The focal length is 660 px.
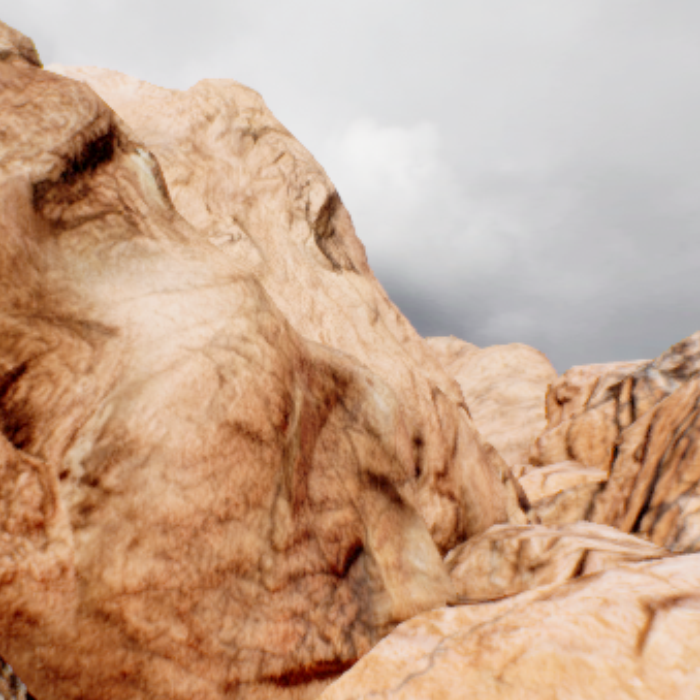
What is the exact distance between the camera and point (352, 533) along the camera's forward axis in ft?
36.8

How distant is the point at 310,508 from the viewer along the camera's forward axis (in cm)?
1049

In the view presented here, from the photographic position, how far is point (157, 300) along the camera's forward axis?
33.2 feet

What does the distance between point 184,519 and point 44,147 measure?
6259 millimetres

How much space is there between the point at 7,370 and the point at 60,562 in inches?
103

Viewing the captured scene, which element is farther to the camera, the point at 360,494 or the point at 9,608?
the point at 360,494

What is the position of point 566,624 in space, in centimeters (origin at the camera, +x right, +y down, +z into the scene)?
(291, 374, 956)

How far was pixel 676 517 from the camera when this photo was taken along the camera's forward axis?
22640 mm

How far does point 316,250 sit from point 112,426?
35.5 feet

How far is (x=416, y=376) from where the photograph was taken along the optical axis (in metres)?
17.4

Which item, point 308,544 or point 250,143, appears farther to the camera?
point 250,143

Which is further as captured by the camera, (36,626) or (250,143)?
(250,143)

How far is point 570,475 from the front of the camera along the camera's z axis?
39.8 meters

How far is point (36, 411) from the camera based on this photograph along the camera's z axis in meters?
8.65

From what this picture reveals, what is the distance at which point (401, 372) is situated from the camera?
17.1m

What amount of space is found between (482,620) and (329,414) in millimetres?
4270

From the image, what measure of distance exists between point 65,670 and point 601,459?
36.9m

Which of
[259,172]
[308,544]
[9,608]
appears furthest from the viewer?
[259,172]

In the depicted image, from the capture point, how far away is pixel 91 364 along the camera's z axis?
954cm

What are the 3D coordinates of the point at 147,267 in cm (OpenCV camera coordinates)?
(-336, -136, 1053)

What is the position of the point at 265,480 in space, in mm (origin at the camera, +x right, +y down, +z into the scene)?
(-1283, 1900, 9707)

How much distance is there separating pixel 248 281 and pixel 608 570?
24.0ft

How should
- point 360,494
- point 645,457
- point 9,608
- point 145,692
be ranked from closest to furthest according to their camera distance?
point 9,608
point 145,692
point 360,494
point 645,457
